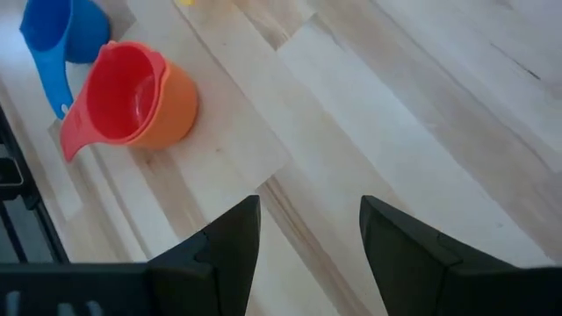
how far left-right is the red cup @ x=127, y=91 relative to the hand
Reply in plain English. Something like 0.158m to the left.
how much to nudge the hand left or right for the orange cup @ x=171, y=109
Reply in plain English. My estimate is 0.103m to the left.
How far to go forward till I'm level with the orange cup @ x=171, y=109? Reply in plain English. The orange cup @ x=171, y=109 is 0.136m ahead.
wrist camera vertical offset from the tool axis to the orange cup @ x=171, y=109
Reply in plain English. 0.013m up.
